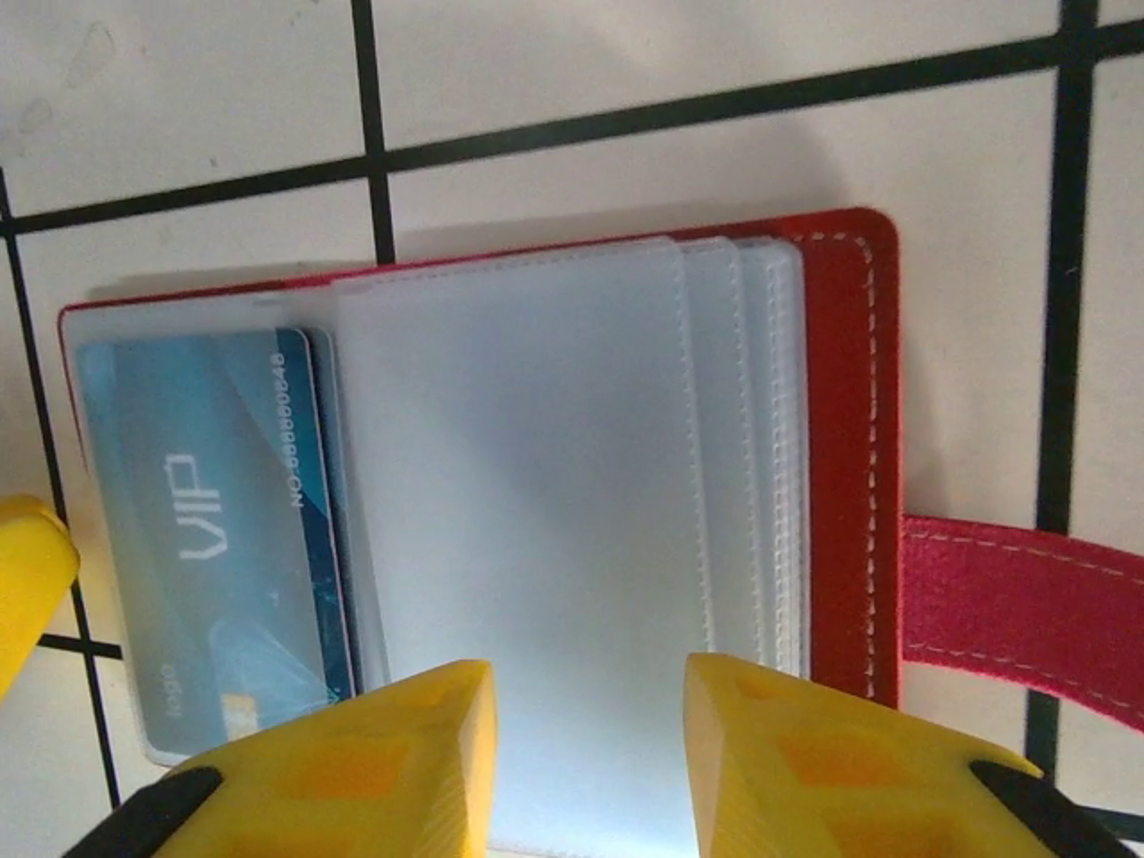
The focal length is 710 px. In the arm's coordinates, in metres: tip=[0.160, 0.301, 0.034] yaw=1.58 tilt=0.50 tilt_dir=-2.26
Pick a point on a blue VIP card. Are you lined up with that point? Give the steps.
Blue VIP card: pixel (206, 537)
Spot straight below the gripper: (622, 651)
Error right in the image: about -0.080 m
Error up in the image: about 0.012 m
Image right, in the arm's axes = (cos(yaw), sin(yaw)) = (cos(1.58), sin(1.58)) = (-0.009, 1.000)
Image up, in the arm's axes = (-sin(yaw), cos(yaw)) = (-1.000, -0.009)
Move = error right * image right + error up * image up = -0.080 * (-0.009, 1.000) + 0.012 * (-1.000, -0.009) = (-0.011, -0.080) m
New position = tip + move = (0.160, 0.301) + (-0.011, -0.080) = (0.149, 0.221) m
Length of the move = sqrt((-0.011)^2 + (-0.080)^2) = 0.081 m
Lined up (within 0.02 m)? 0.081 >= 0.02, so no
